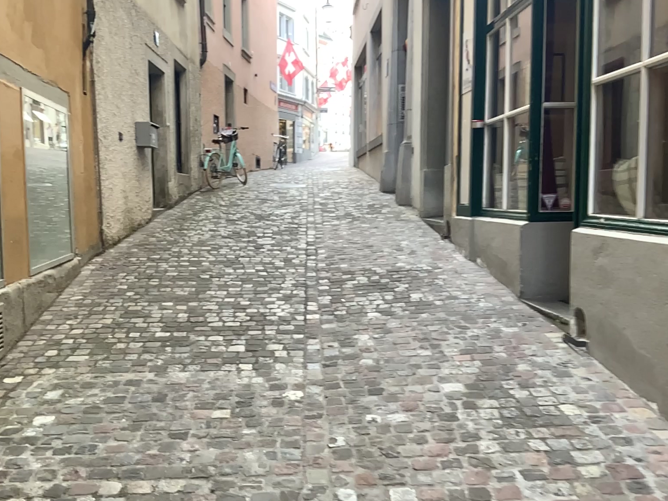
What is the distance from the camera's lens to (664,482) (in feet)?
8.37

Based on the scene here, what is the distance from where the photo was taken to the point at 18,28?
441cm

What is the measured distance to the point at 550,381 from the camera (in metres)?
3.45

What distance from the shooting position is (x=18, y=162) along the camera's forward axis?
431cm

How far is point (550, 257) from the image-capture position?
183 inches

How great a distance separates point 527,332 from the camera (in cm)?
419

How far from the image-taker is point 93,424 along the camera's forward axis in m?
3.10

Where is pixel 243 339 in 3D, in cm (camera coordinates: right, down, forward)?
(-55, 54, 421)

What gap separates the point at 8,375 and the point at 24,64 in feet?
6.90

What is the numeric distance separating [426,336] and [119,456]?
2035 millimetres

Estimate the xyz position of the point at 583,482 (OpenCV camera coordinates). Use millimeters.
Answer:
(894, 835, 2553)

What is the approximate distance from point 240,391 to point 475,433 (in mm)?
1170

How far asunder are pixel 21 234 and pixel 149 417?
1.84m

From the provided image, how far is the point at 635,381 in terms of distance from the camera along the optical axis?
3319mm

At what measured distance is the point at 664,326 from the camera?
118 inches

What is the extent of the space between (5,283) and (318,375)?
1.94 meters

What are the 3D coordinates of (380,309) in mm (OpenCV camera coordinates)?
(318, 404, 4773)
